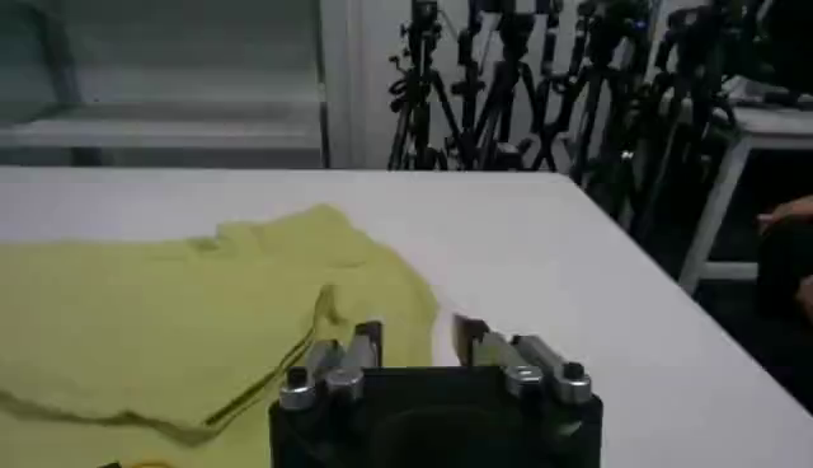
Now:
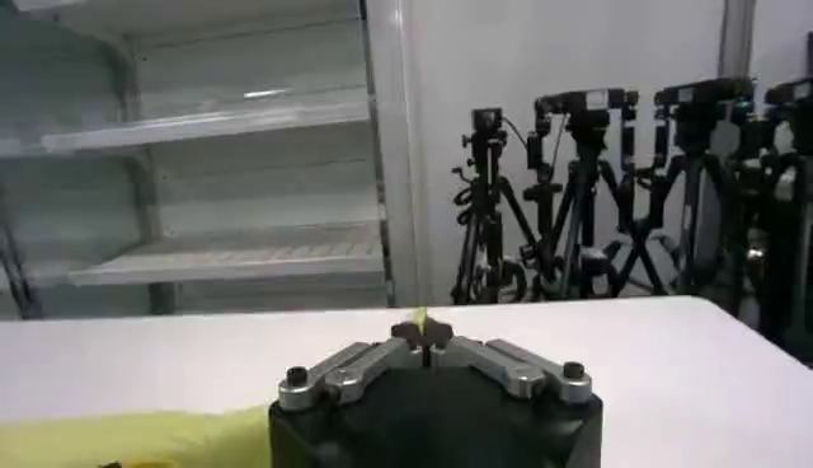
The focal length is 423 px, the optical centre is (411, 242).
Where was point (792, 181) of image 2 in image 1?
[670, 99]
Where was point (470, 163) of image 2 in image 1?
[406, 53]
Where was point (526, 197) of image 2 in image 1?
[454, 92]
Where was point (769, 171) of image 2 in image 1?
[657, 88]
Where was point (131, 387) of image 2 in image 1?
[115, 216]
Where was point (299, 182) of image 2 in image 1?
[234, 56]
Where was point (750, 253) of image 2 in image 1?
[623, 155]
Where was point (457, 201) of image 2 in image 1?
[393, 90]
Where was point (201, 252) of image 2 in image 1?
[134, 121]
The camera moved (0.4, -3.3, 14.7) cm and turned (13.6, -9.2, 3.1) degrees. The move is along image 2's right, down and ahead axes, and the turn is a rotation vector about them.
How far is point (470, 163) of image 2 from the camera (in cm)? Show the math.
Same point in image 1: (406, 53)
Lens distortion: small
Without the rotation = (406, 53) rotated by (-13.6, 9.2, -3.1) degrees = (466, 162)
Parallax in x = 466 - 470 = -4 px, too small to triangulate
Depth ≈ 113.8 cm
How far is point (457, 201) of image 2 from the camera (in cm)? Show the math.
Same point in image 1: (393, 90)
Lens distortion: small
Without the rotation = (393, 90) rotated by (-13.6, 9.2, -3.1) degrees = (455, 195)
Parallax in y = 195 - 201 = -6 px, too small to triangulate
Depth ≈ 127.6 cm
